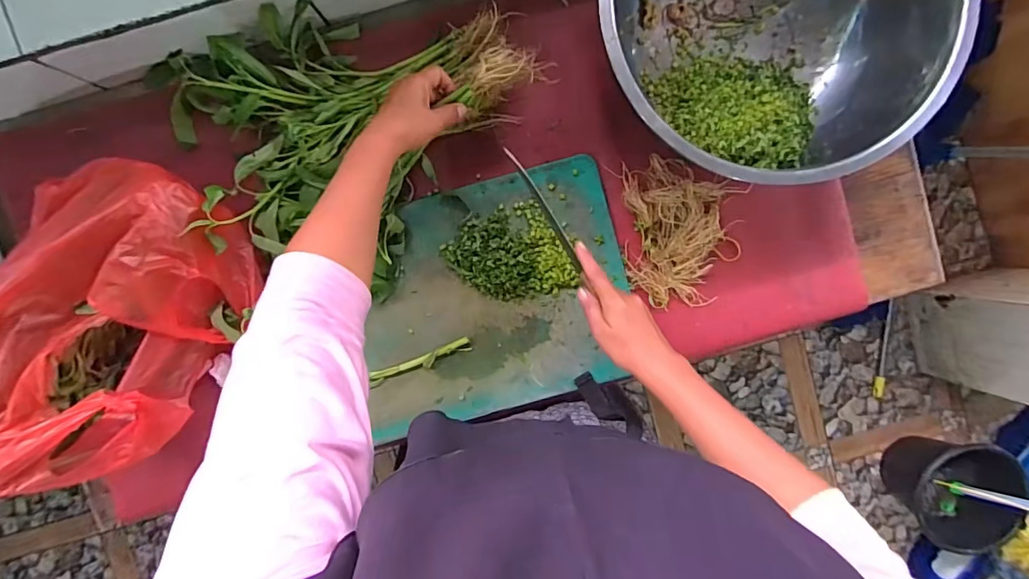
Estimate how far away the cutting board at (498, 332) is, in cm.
62.8
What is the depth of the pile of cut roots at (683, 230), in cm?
63.0
